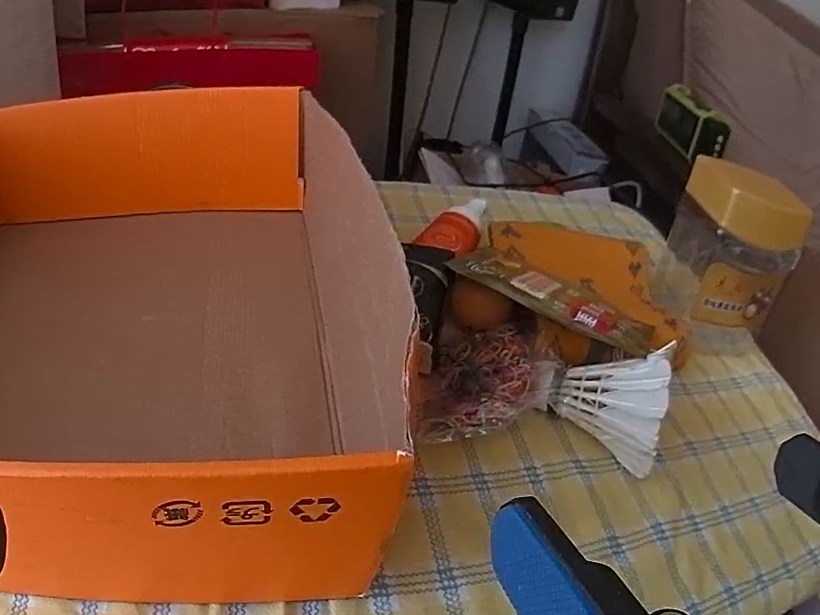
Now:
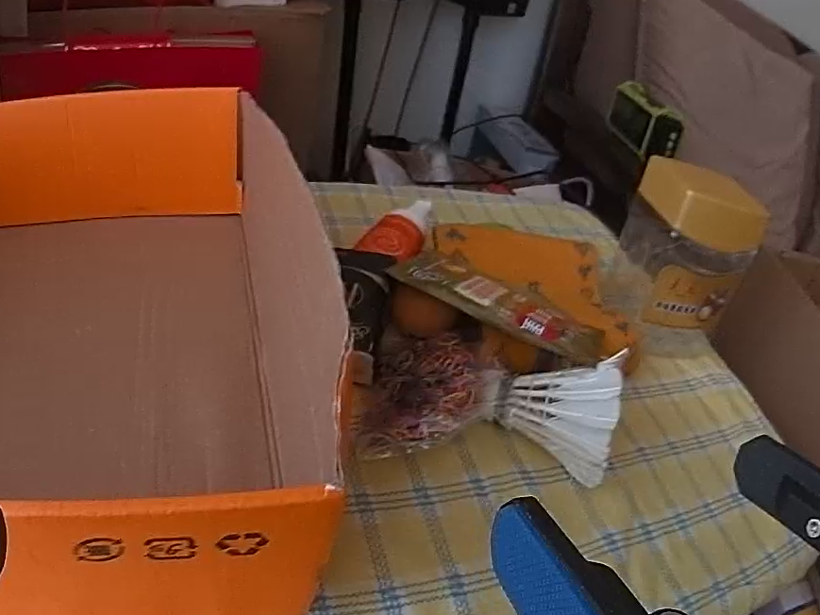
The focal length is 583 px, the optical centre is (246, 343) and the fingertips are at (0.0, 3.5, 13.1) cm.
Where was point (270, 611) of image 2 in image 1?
[335, 584]
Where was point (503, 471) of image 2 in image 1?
[556, 459]
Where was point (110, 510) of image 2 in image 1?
[193, 472]
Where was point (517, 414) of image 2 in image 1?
[570, 404]
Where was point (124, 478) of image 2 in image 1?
[194, 454]
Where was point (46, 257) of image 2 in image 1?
[113, 248]
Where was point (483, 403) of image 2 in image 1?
[538, 391]
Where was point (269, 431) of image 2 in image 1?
[332, 415]
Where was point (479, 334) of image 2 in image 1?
[534, 327]
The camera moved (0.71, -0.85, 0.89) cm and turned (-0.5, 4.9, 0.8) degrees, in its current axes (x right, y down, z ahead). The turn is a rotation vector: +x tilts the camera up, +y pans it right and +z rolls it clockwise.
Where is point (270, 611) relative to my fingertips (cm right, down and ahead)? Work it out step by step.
In image 1: (335, 584)
Lens distortion: too large to triangulate
Estimated depth ≈ 18.5 cm
Right of the camera ≈ 0.8 cm
Down from the camera ≈ 9.2 cm
From the fingertips = (right, down, depth) − fingertips = (0.8, 9.2, 18.5) − (0.0, 3.5, 13.1) = (0.8, 5.7, 5.4) cm
Would the fingertips close on that exact spot? no
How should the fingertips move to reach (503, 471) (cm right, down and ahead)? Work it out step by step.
In image 1: (556, 459)
Lens distortion: too large to triangulate
Estimated depth ≈ 25.2 cm
Right of the camera ≈ 12.2 cm
Down from the camera ≈ 6.0 cm
From the fingertips = (right, down, depth) − fingertips = (12.2, 6.0, 25.2) − (0.0, 3.5, 13.1) = (12.2, 2.5, 12.1) cm
Would the fingertips close on that exact spot? no
